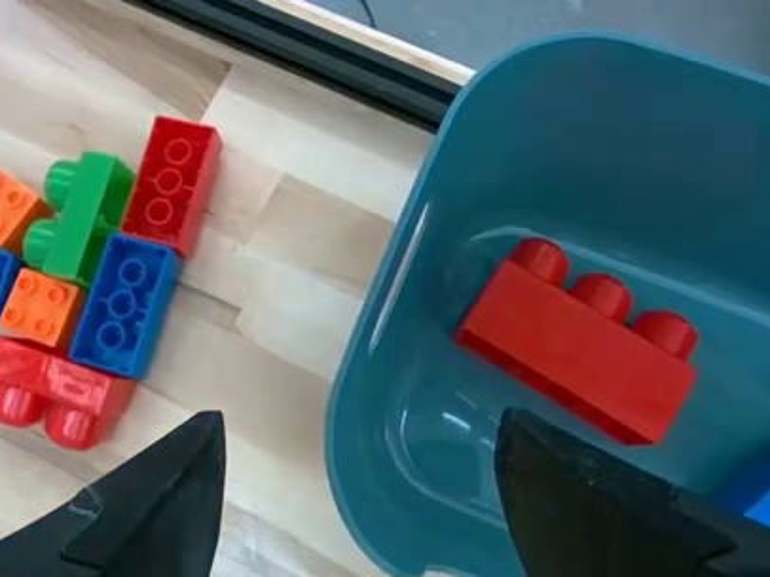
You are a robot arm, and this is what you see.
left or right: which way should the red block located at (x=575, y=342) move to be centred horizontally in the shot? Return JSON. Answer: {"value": "left"}
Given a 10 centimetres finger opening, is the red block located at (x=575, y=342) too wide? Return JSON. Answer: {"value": false}
